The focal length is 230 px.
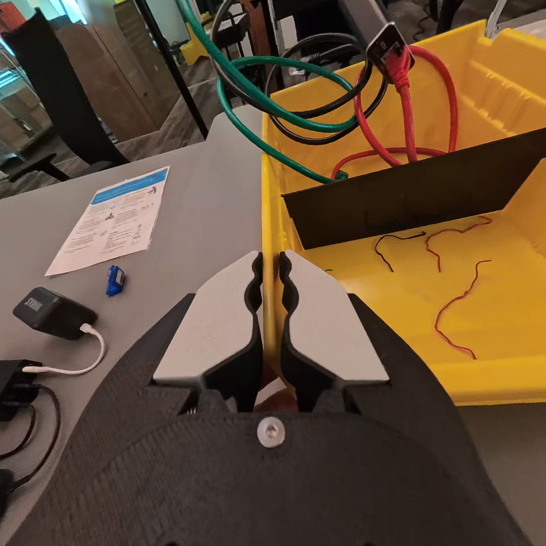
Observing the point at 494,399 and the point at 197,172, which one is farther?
the point at 197,172

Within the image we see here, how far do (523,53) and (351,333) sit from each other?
10.59 inches

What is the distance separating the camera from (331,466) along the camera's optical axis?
4.4 centimetres

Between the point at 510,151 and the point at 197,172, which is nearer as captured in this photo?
the point at 510,151

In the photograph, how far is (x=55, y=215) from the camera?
1.917 ft

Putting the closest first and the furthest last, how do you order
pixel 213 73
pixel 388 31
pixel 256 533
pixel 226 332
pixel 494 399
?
pixel 256 533 < pixel 226 332 < pixel 494 399 < pixel 388 31 < pixel 213 73

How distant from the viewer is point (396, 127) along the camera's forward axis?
26.6cm

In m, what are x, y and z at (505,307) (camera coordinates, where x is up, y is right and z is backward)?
(-0.025, 0.172, -0.169)

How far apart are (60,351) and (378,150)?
1.535 feet

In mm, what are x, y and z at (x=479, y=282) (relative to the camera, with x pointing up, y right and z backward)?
(-7, 166, -183)

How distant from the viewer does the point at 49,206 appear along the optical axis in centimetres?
62.7

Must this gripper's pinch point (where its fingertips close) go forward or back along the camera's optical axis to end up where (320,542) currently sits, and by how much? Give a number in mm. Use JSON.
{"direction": "back", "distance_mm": 106}

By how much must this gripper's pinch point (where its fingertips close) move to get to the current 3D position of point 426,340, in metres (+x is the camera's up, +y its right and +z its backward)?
(-0.062, 0.116, -0.031)

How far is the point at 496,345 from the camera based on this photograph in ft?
0.522

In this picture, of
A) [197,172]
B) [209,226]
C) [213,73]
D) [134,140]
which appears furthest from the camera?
[213,73]

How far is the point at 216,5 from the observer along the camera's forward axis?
292.3 cm

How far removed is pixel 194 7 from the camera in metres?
2.730

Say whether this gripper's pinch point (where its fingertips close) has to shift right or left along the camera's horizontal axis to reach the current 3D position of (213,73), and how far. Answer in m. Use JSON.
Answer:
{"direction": "left", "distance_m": 0.910}

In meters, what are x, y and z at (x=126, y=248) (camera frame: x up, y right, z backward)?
(0.045, -0.270, -0.423)

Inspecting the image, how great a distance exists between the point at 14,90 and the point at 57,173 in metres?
4.240

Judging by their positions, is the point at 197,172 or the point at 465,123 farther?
the point at 197,172

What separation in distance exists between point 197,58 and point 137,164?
502.7cm

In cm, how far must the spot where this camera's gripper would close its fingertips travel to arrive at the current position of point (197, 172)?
35.9

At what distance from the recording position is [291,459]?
45mm

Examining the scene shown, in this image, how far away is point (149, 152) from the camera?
8.045 ft

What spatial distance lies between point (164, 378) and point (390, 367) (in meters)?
0.064
